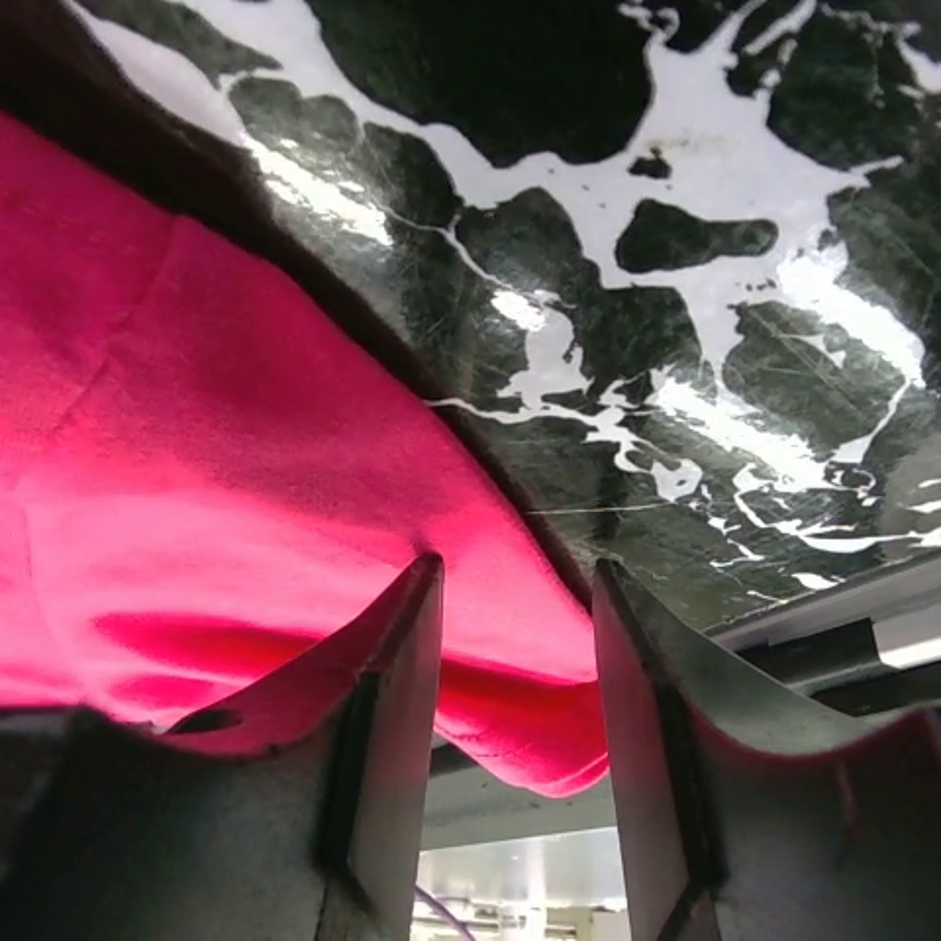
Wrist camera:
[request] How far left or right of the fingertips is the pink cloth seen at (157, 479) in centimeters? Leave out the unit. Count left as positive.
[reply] 5.4
